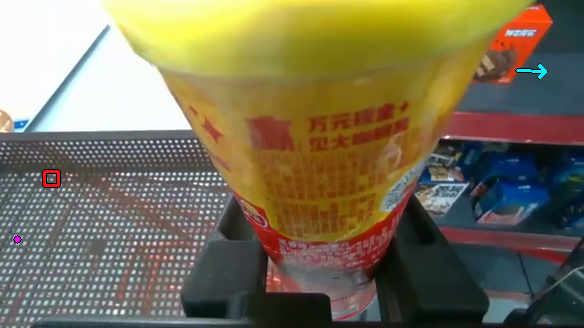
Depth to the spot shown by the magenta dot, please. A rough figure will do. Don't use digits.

Four hundred sixty-three millimetres.

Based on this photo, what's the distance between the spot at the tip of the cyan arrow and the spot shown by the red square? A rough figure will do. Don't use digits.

Eight hundred thirty-eight millimetres.

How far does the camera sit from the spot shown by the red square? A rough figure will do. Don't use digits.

Five hundred thirteen millimetres.

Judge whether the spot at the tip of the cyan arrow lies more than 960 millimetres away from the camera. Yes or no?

No.

